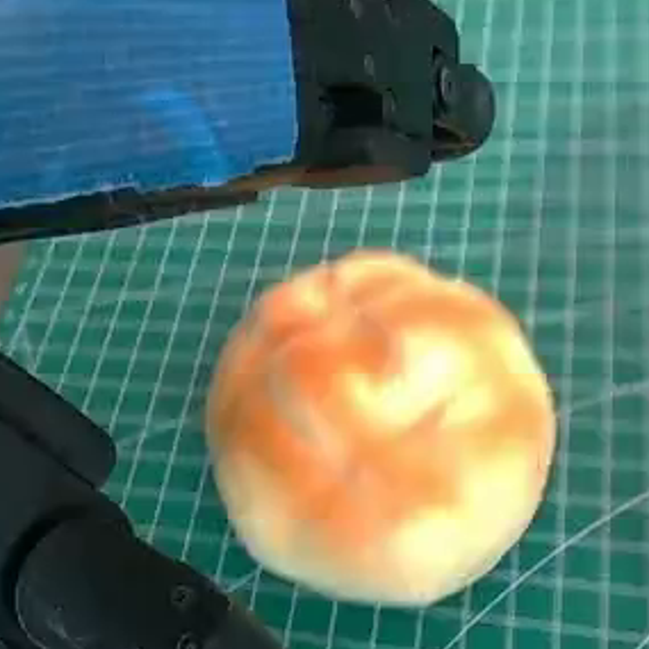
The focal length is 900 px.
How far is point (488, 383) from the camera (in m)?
0.179
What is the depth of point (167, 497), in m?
0.225
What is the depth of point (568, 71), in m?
0.274
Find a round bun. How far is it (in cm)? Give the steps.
Position in the image: (383, 422)
Edges: (220, 359), (538, 505)
Size in the image = √((538 - 220)² + (505 - 359)²) = 350 px
Physical size ≈ 7.3 cm
Depth = focal length · physical size / size in the image = 900 · 7.3 / 350 = 18.8 cm
